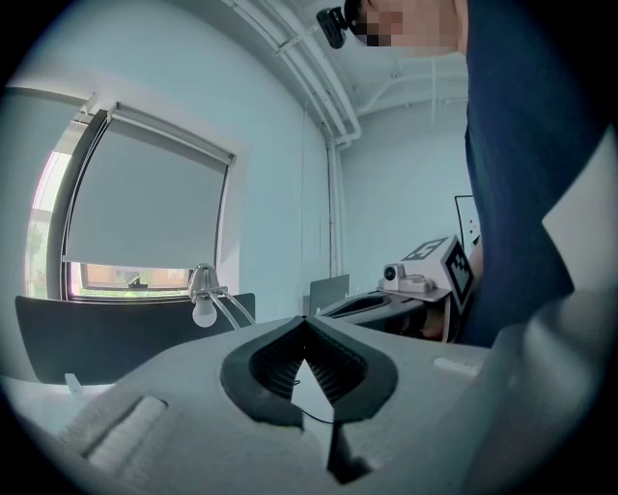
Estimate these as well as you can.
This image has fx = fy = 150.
camera-to-spot at (349, 133) minus camera-to-spot at (238, 217)?
1: 3 ft
2: 5 ft
Answer: 1
Range to the spot at (425, 163)?
1: 9 ft
2: 4 ft
Answer: 2
How far is it from the spot at (349, 133) over to the spot at (425, 163)?
1: 3 ft
2: 2 ft
3: 7 ft
Answer: 1
From where this photo was taken, how far away is the spot at (332, 186)?
1: 9 ft
2: 28 ft
3: 5 ft
4: 16 ft
Answer: 3
